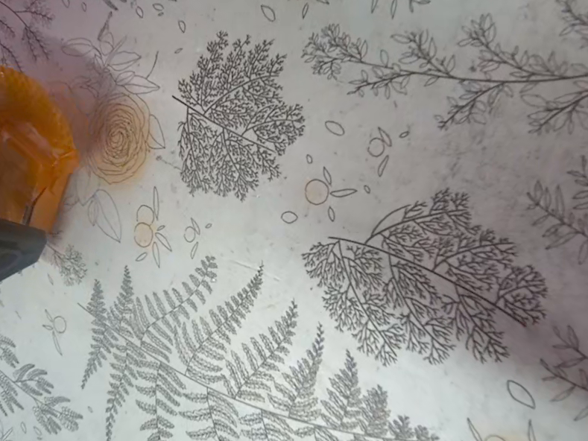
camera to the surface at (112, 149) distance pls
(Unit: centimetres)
approx. 22.5 centimeters
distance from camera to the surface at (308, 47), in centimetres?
approx. 19.3 centimeters
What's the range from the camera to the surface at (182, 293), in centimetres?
approx. 21.1 centimeters
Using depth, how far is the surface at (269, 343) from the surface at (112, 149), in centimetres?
approx. 11.0 centimeters
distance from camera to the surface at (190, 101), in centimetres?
approx. 21.1 centimeters
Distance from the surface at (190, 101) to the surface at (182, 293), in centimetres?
approx. 7.7 centimeters
